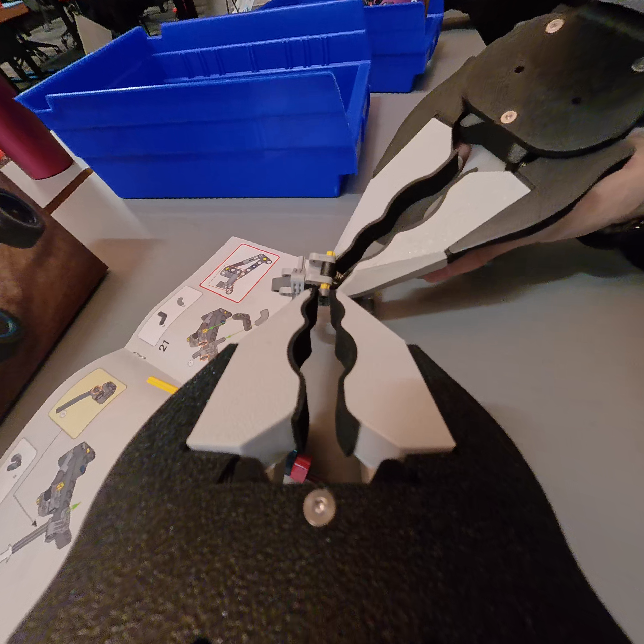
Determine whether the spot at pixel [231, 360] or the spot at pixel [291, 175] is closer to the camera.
The spot at pixel [231, 360].
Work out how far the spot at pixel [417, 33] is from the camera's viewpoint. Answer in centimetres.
38.3 cm.
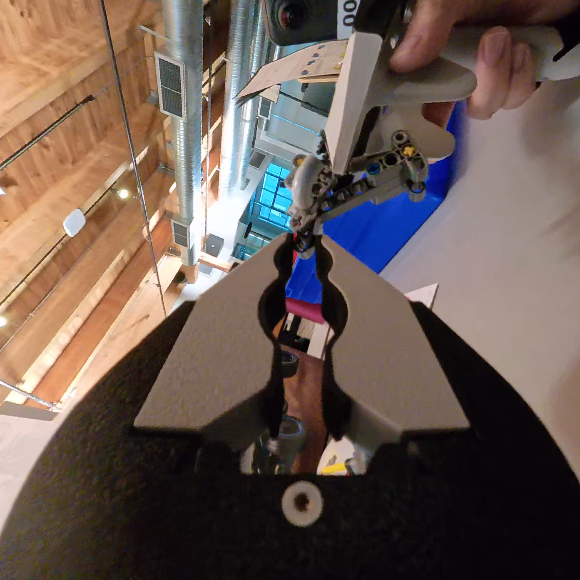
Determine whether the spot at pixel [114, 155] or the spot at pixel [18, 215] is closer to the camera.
The spot at pixel [18, 215].
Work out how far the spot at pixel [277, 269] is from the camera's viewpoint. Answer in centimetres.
11.1 cm.
